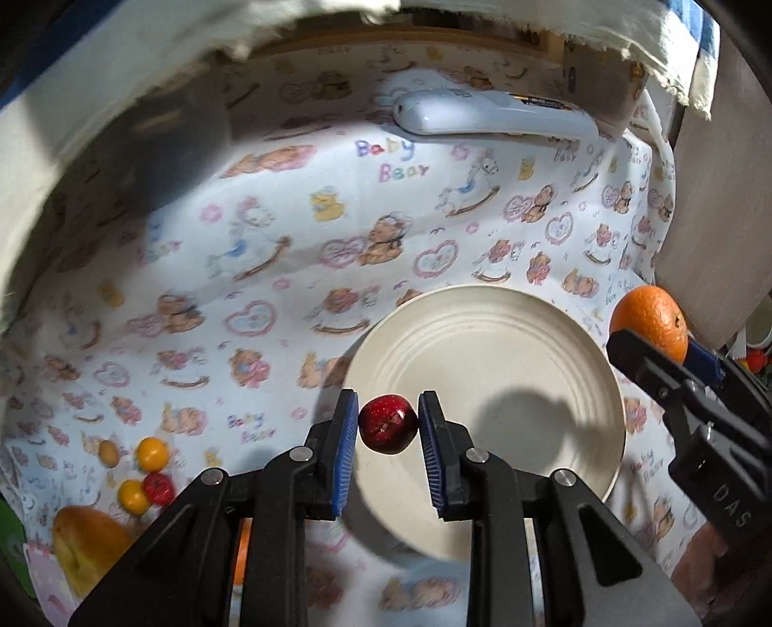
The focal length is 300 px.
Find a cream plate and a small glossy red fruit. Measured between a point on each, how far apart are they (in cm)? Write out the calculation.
Cream plate: pixel (513, 371), depth ≈ 20.2 cm
Small glossy red fruit: pixel (387, 418), depth ≈ 11.8 cm
Offset in the image plane ≈ 9.4 cm
Depth offset = 20.2 - 11.8 = 8.4 cm
Straight-line distance = √(offset in the image plane² + depth offset²) = √(9.4² + 8.4²) = 12.6 cm
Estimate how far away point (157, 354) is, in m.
0.162
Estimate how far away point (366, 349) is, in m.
0.196
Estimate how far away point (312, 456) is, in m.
0.078
